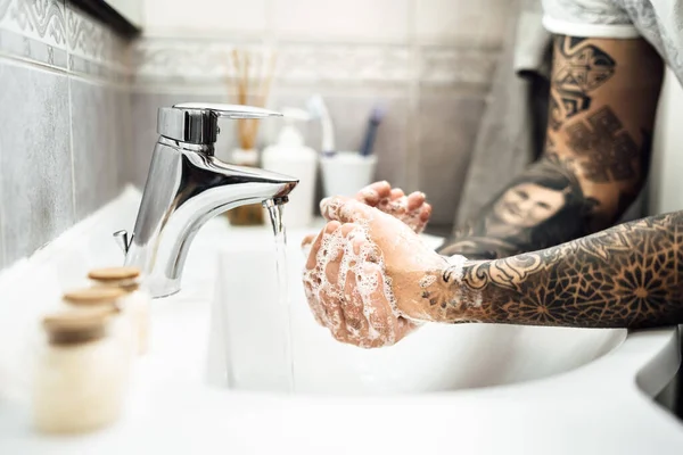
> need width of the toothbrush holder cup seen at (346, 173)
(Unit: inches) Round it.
Around 3 inches
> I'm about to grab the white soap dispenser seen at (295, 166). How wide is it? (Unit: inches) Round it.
Around 3 inches
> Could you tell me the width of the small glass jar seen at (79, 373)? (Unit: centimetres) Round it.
Around 7 centimetres
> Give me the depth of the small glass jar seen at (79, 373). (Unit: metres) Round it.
Around 0.78 metres
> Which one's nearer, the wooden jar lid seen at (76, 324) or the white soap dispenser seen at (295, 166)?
The wooden jar lid
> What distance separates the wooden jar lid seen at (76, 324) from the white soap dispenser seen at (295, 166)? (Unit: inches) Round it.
Around 26 inches
